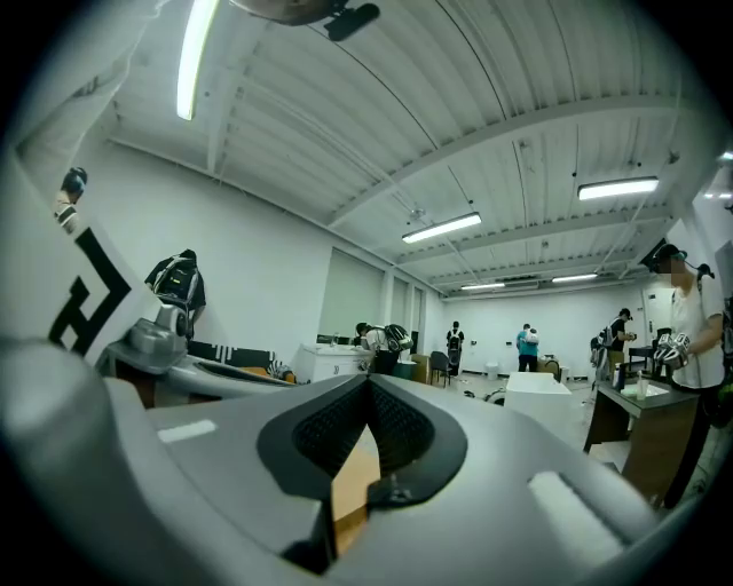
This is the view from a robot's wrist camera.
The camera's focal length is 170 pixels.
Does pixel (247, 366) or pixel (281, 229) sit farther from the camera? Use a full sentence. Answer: Given pixel (247, 366) and pixel (281, 229), the farther one from the lens is pixel (281, 229).
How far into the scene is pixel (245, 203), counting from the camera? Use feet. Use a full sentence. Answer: Pixel (245, 203) appears at a camera distance of 6.2 feet.
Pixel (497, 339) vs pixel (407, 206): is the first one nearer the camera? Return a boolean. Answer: false
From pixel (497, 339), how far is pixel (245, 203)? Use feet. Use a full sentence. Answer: Measured point to point, pixel (497, 339) and pixel (245, 203) are 19.4 feet apart.
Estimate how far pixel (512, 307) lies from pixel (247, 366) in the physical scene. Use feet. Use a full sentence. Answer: The vector from pixel (247, 366) to pixel (512, 307) has a length of 18.1 feet.
